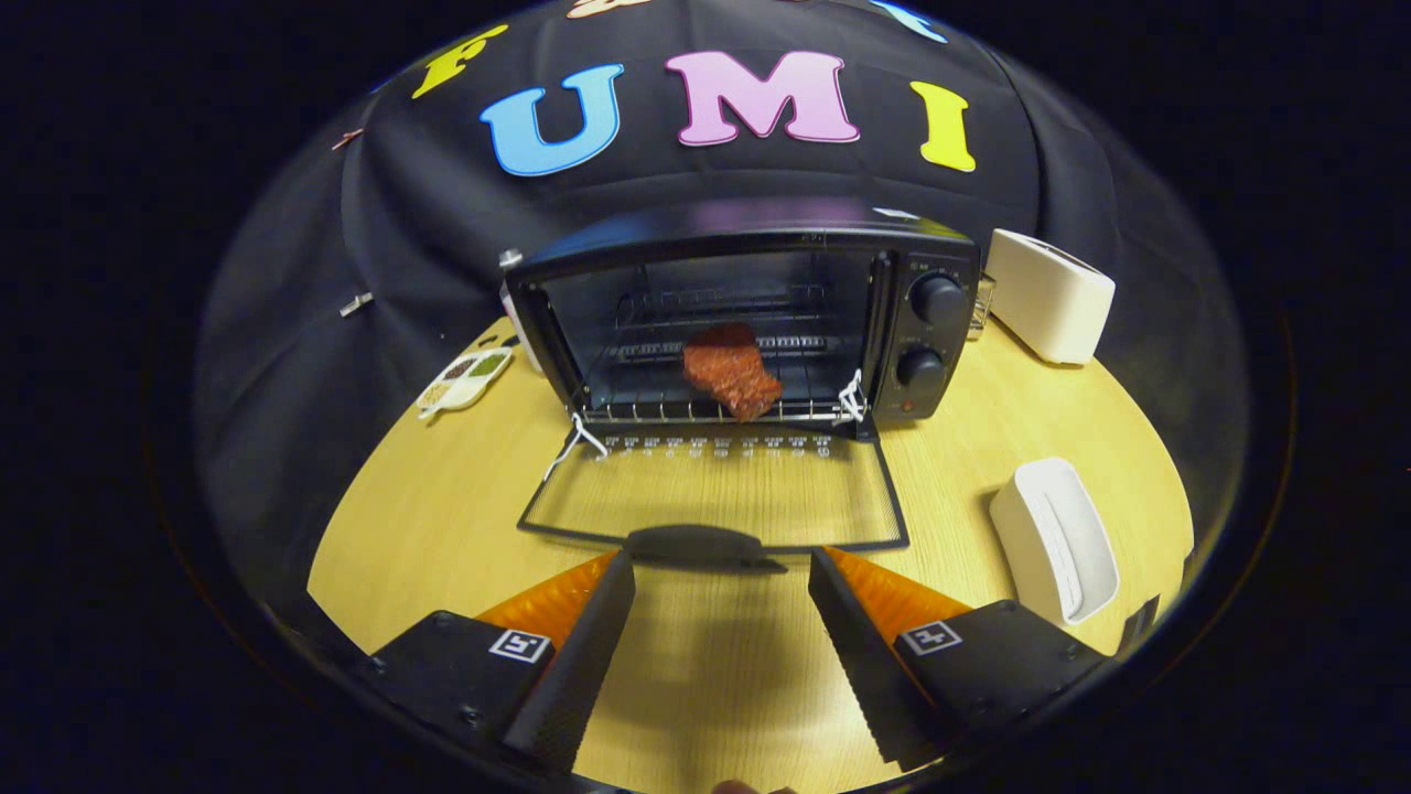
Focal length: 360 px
Input: The small white dish at 465,381 would end up on which side, right or left, if the picture were turned through 180°?
[A] left
[B] right
Output: [B]
Input: With col = 1 - int(2 * x / width), which index would the small white dish at 465,381 get, column 0 or column 1?
[A] column 1
[B] column 0
Output: [A]
